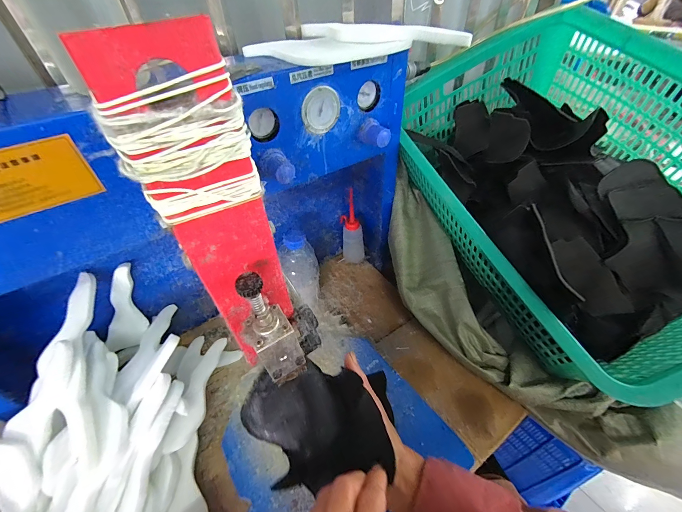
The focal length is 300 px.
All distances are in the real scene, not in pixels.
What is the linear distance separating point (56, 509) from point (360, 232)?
62.1cm

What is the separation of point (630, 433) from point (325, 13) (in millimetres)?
894

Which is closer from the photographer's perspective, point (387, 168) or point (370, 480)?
point (370, 480)

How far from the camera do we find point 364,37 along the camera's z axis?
0.40 metres

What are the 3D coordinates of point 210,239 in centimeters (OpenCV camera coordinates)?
(-8.6, -1.1, 19.9)

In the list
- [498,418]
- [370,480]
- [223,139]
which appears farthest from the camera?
[498,418]

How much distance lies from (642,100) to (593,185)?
0.526 ft

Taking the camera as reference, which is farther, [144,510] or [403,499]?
[144,510]

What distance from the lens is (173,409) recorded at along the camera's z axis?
1.380ft

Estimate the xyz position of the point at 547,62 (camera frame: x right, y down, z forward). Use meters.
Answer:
(0.417, -0.391, 0.607)

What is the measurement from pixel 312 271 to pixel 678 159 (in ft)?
2.13

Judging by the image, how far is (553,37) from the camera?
568mm

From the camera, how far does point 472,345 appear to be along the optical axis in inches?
19.55

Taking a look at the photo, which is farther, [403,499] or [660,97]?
[660,97]

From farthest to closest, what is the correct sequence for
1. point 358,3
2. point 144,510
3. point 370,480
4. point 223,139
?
point 358,3 > point 144,510 > point 370,480 > point 223,139

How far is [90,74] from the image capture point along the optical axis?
12.4 centimetres

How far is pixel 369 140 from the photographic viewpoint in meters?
0.47

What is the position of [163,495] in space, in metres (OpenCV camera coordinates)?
(-0.235, 0.317, 0.397)

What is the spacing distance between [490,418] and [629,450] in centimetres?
17.5

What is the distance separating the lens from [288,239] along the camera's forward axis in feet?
1.81

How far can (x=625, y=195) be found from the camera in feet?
1.58

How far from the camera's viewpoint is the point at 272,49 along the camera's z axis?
1.281 feet

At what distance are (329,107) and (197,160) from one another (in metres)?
0.29
